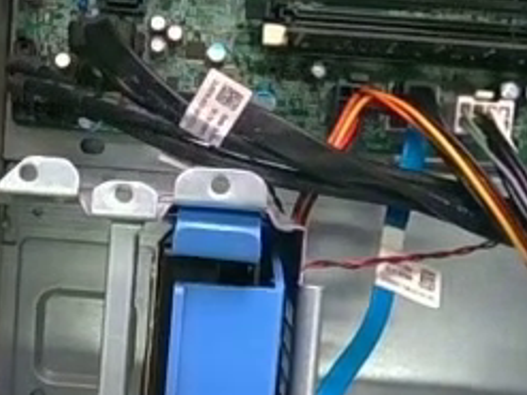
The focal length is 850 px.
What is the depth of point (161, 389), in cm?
16.6
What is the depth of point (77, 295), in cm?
31.7
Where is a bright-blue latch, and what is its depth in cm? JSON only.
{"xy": [225, 327], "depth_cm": 16.1}
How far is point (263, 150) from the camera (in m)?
0.233
